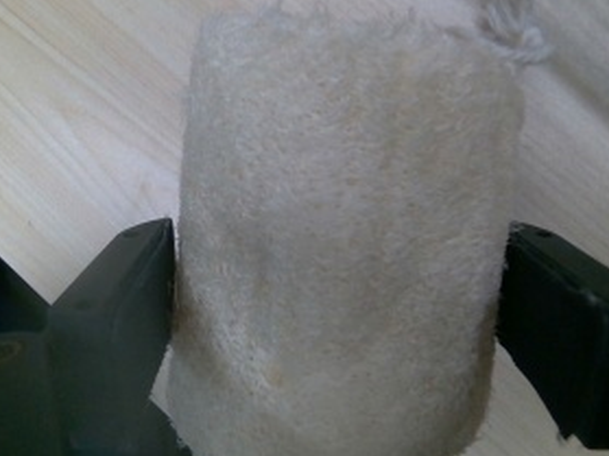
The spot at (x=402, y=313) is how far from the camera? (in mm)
about 75mm
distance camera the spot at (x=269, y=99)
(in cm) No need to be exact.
about 7cm
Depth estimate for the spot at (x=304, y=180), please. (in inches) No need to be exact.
about 3in
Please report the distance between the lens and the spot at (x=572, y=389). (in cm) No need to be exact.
about 7cm
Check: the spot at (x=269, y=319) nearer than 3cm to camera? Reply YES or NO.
NO
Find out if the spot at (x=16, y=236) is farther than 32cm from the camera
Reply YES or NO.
NO
